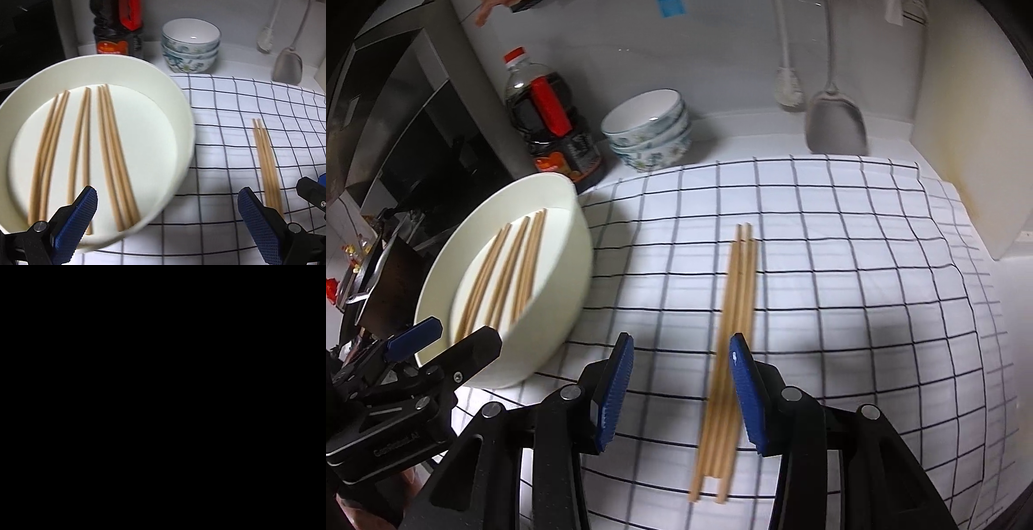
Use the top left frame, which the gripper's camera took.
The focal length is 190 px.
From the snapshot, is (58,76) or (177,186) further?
(58,76)

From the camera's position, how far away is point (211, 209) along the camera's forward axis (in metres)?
0.22

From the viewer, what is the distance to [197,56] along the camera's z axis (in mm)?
319

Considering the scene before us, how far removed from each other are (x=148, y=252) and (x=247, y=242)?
12.4cm

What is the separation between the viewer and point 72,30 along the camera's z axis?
358 mm

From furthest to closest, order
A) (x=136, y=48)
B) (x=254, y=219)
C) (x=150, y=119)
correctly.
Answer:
(x=136, y=48)
(x=150, y=119)
(x=254, y=219)

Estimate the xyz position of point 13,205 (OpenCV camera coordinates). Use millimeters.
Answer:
(-199, 94, 174)

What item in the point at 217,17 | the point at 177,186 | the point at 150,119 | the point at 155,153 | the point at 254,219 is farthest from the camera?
the point at 217,17

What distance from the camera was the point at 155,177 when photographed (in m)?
0.22

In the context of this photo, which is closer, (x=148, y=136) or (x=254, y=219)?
(x=254, y=219)

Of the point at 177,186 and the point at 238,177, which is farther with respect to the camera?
the point at 238,177

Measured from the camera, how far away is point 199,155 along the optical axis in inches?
10.47

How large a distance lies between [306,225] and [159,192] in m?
0.23

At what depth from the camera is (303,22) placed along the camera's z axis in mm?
284

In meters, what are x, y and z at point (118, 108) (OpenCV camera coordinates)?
(-0.068, -0.037, 0.282)

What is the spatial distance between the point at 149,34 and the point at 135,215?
38.2cm

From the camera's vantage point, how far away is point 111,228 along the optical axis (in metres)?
0.18

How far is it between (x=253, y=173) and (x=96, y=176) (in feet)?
0.72

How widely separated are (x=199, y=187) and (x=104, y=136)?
144mm

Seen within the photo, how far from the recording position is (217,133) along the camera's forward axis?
0.962 feet

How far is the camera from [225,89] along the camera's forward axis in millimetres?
342

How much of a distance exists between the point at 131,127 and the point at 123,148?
0.04 meters

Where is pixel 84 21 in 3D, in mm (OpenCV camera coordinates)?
(-185, -261, 356)
